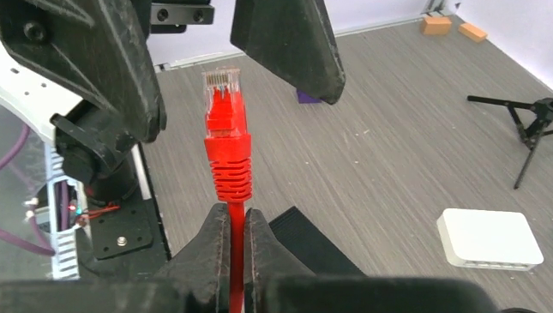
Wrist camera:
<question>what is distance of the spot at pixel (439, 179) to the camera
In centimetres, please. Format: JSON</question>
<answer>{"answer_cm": 54.5}</answer>
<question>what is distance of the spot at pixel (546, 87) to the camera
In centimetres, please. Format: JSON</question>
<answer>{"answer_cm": 70.6}</answer>
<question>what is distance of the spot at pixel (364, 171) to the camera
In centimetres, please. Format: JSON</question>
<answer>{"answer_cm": 54.0}</answer>
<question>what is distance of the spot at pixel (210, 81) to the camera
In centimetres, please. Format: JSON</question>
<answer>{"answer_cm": 11.5}</answer>
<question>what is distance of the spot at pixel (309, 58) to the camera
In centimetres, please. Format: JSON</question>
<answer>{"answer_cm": 15.8}</answer>
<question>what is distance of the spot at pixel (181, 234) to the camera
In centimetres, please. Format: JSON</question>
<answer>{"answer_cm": 44.9}</answer>
